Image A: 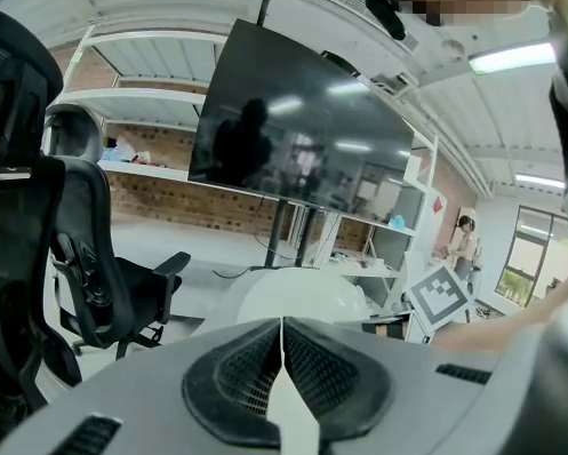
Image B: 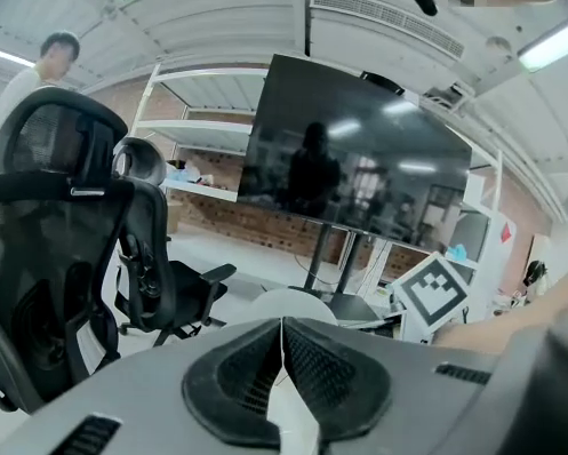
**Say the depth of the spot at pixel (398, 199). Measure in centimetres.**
Looks like 73.8 centimetres.

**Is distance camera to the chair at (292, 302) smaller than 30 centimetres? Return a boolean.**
False

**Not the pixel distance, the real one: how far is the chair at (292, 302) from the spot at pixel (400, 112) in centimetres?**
About 96.8 centimetres.

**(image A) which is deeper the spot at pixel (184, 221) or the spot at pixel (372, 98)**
The spot at pixel (184, 221) is deeper.

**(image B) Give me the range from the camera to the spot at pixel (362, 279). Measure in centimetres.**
It's roughly 97.5 centimetres from the lens.

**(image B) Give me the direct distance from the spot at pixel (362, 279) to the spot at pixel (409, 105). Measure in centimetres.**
About 99.3 centimetres, straight-line.

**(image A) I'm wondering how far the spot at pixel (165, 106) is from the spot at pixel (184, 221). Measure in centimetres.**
92.8 centimetres or so.

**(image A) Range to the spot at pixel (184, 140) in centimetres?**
It's 126.8 centimetres away.

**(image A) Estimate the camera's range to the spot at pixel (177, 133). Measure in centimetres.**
I'd estimate 123.6 centimetres.

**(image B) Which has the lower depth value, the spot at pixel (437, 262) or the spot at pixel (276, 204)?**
the spot at pixel (437, 262)

